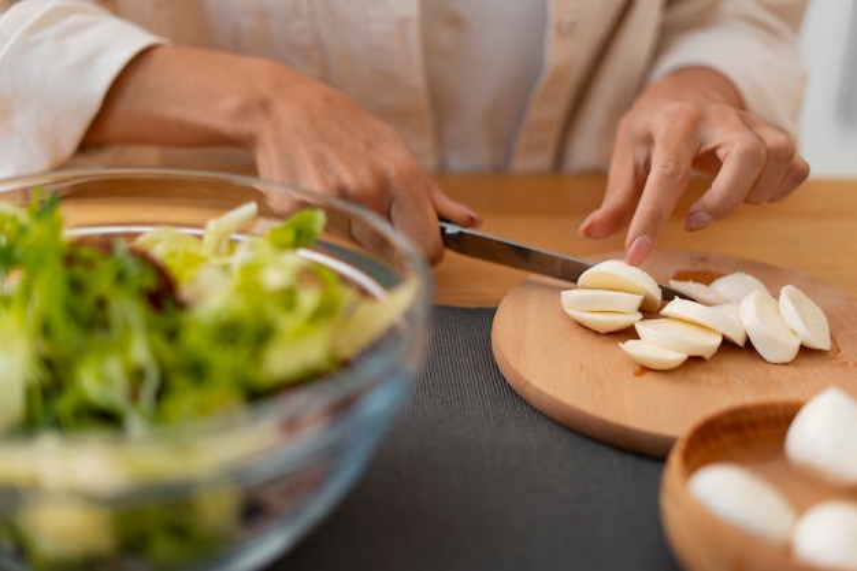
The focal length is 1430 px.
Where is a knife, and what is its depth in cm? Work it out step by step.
Pixel: (518, 255)
Edges: (441, 233), (676, 293)
Apparent span = √((676 - 441)² + (293 - 233)²) = 243 px
Physical span ≈ 12.5 cm
Depth = focal length × physical span / apparent span = 1430 × 12.5 / 243 = 73.6 cm
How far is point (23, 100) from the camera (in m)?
0.786
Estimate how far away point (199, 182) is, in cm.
64.7
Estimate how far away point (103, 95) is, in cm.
79.0
